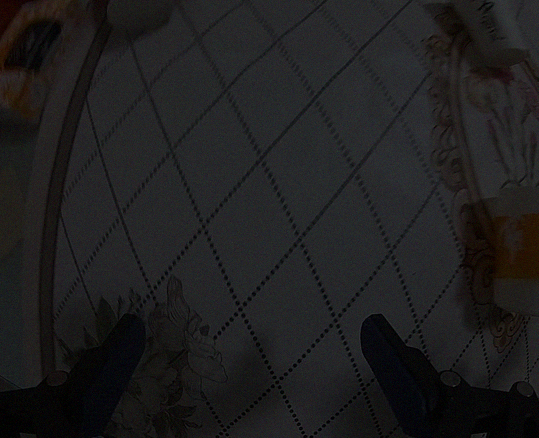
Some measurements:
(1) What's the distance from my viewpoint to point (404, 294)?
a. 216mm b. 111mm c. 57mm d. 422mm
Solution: a.
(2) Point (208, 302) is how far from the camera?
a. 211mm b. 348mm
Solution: a.
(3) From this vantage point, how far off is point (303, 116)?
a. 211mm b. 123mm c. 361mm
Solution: a.
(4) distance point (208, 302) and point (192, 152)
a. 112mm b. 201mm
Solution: a.
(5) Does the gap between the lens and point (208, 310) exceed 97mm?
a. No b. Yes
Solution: b.
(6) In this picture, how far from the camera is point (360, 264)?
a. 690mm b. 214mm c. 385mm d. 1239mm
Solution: b.
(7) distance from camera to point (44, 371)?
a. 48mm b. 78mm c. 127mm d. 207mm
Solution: d.
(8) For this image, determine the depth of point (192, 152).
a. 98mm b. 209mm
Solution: b.
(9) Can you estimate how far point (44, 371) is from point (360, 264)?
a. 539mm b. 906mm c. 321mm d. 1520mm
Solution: c.
